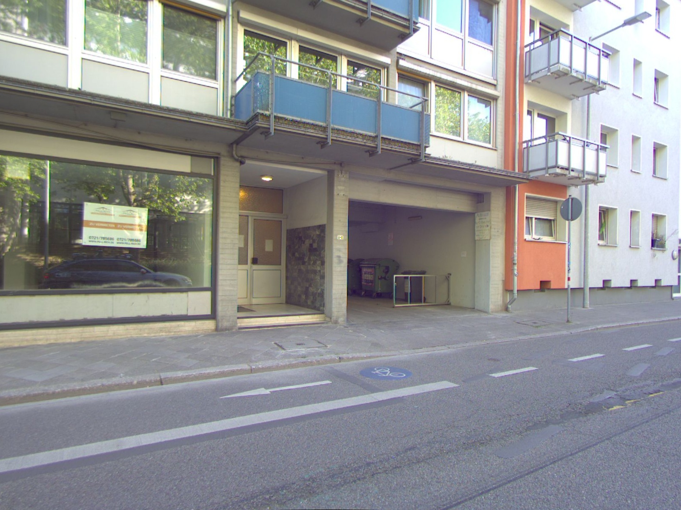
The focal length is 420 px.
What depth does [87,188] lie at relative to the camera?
12389mm

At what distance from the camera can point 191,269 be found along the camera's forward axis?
9.33 m

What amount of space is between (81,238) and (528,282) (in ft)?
38.5

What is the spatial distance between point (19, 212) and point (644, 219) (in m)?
21.1

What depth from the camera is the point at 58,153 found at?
22.3ft

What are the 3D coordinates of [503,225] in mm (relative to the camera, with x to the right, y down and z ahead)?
(4805, -825, 12485)

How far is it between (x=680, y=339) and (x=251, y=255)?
975cm

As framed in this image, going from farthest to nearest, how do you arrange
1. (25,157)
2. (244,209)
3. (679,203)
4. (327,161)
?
1. (679,203)
2. (244,209)
3. (327,161)
4. (25,157)

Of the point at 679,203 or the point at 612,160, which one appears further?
the point at 679,203

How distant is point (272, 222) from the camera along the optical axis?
11.8m

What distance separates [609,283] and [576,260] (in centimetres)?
269

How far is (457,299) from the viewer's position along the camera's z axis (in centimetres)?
1333

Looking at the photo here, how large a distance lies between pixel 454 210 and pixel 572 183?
3894 millimetres

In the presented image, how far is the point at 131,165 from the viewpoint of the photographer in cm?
739

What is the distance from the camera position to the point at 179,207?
11.1m

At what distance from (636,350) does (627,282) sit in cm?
1068

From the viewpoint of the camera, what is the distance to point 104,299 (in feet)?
23.5

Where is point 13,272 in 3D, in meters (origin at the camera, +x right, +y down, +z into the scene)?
(-8.38, 0.44, 10.57)

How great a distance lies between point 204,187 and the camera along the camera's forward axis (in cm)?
862

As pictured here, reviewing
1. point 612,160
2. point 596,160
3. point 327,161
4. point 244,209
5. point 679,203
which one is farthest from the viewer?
point 679,203

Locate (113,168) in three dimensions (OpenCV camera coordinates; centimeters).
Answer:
(-418, -152, 761)

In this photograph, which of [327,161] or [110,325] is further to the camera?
[327,161]
